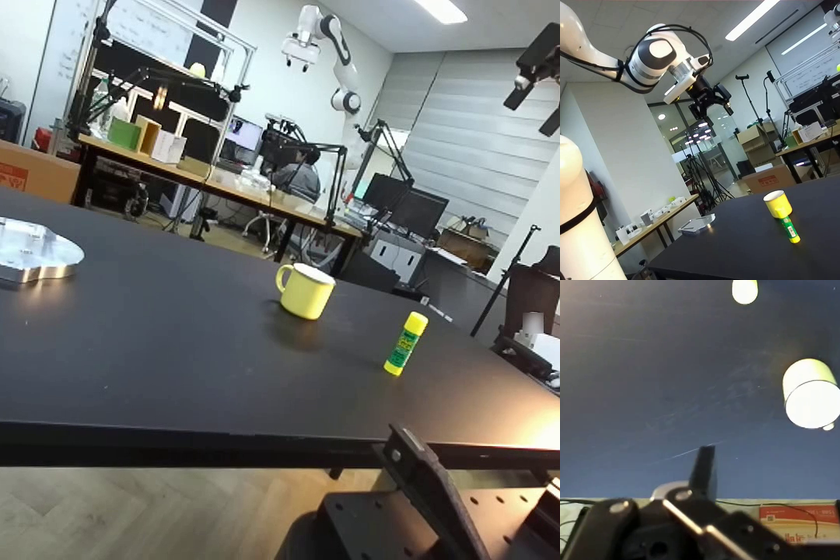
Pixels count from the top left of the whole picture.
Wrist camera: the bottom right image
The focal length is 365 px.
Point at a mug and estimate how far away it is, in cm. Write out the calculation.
Pixel: (809, 369)
Edge pixels: (813, 359), (813, 428)
Span in the image = 428 − 359 = 69 px
Actual span ≈ 12.1 cm
Distance = focal length × actual span ÷ span in the image = 365 × 12.1 ÷ 69 = 64.0 cm
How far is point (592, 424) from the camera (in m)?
0.72
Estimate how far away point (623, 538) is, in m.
0.10
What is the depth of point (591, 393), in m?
0.67
